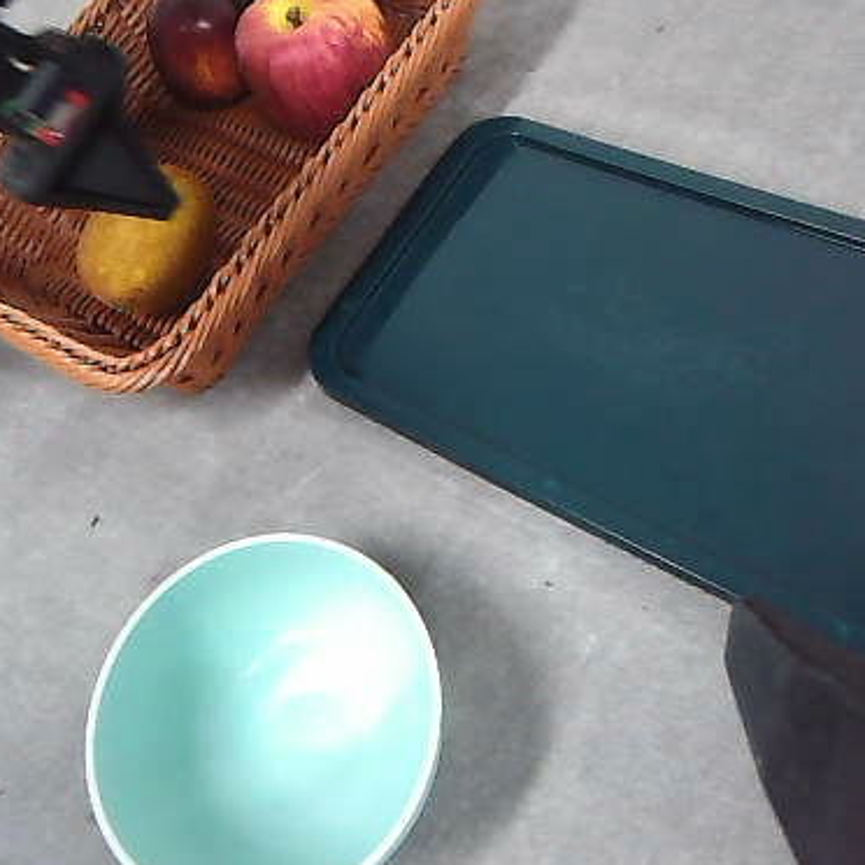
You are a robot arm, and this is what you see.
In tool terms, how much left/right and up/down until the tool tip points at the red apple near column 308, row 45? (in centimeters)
Left: 1.6 cm and up: 4.4 cm
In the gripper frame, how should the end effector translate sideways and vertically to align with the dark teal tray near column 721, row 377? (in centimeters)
Right: 14.4 cm and down: 7.1 cm
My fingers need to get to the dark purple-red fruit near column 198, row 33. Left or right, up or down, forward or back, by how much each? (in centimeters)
Left: 7.0 cm, up: 4.7 cm and forward: 43.0 cm
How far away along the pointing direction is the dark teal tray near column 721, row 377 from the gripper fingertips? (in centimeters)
27.2 cm
